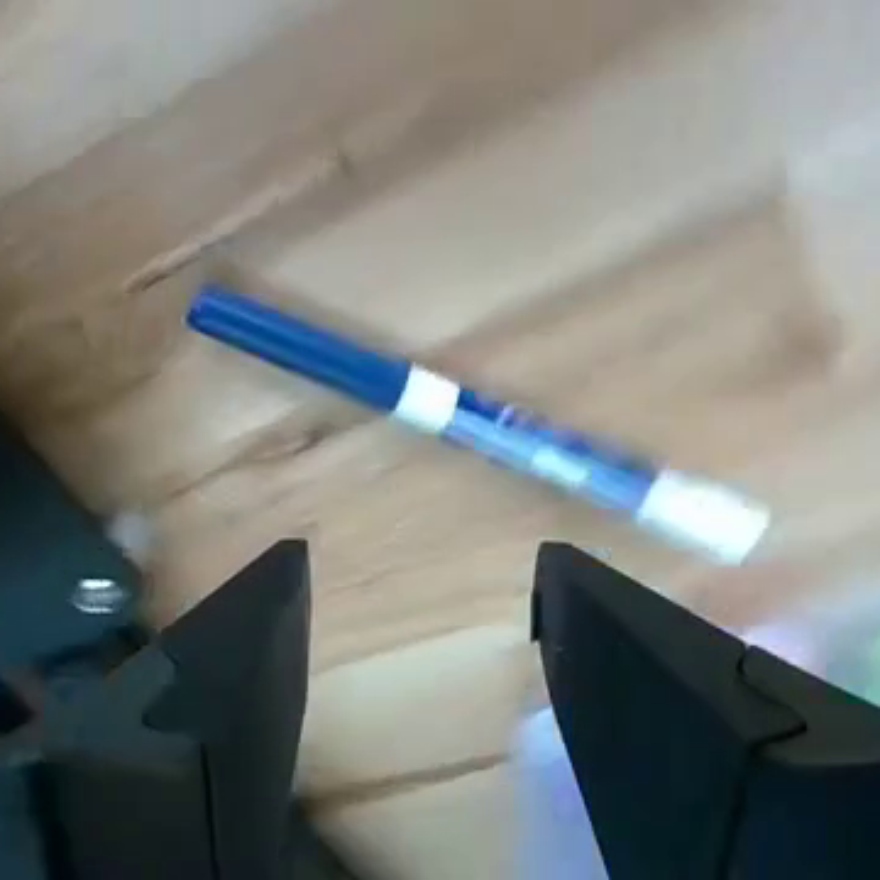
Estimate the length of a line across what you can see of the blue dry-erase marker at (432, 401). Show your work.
True size ≈ 14.1 cm
Opposite edges: (193, 301), (758, 539)
Apparent size = √((758 − 193)² + (539 − 301)²) = 613 px
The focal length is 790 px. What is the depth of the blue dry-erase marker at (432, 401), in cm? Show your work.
Depth = focal length × true size / apparent size = 790 × 14.1 / 613 = 18.2 cm
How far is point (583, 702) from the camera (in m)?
0.089
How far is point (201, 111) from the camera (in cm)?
14.5
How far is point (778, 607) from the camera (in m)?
0.199
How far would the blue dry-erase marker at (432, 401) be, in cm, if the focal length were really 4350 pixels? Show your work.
Depth = focal length × true size / apparent size = 4350 × 14.1 / 613 = 100.1 cm
